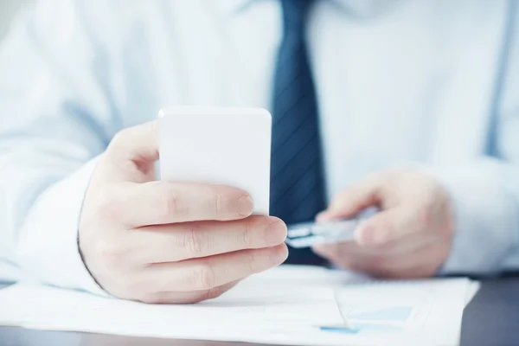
What depth does the camera see the white smartphone @ 218,148 at?
[A] 47.2 cm
[B] 99.4 cm
[C] 10.6 cm
[D] 22.4 cm

A

